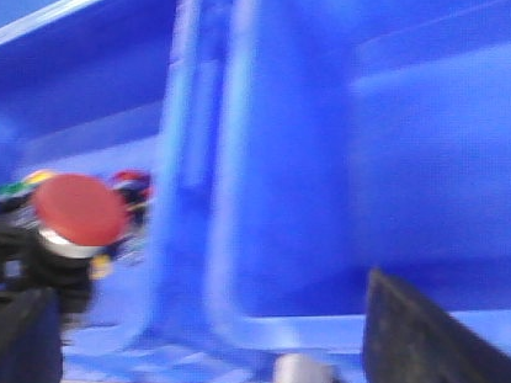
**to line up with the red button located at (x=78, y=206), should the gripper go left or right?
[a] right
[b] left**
[b]

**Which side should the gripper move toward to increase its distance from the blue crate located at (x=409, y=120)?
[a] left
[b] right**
[a]

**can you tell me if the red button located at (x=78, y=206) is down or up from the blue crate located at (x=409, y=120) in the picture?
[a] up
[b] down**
[b]

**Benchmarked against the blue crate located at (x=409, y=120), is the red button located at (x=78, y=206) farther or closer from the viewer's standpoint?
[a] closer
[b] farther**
[a]

